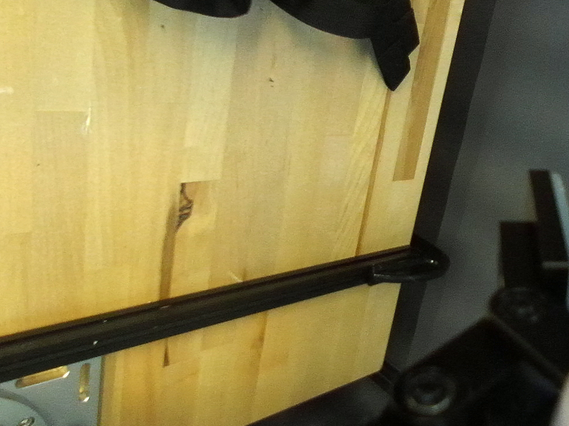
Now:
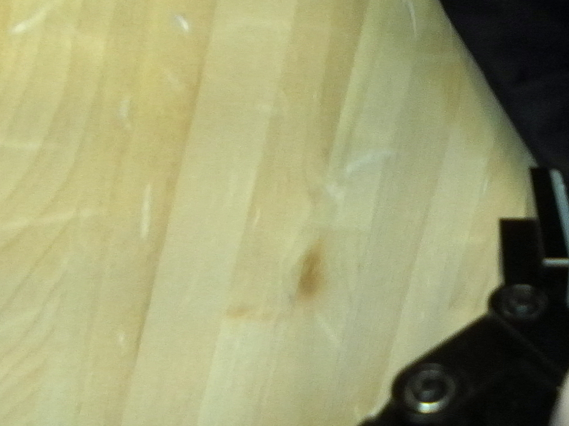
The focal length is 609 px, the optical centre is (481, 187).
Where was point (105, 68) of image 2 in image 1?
out of view
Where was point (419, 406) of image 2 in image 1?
on the gripper
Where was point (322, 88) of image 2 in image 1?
out of view
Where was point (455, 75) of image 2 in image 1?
out of view
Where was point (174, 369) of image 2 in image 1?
out of view
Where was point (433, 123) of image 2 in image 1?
out of view
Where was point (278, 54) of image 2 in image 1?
out of view
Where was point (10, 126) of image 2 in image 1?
out of view
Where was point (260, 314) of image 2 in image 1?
out of view
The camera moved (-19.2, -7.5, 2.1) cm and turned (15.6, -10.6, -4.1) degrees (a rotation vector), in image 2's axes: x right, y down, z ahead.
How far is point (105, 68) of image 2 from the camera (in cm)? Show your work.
Same point in image 1: out of view, so can't triangulate
Depth by eye ≈ 20.9 cm
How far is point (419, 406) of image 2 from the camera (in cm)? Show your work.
Same point in image 1: it moves with the camera, so can't triangulate
Depth by eye ≈ 10.0 cm
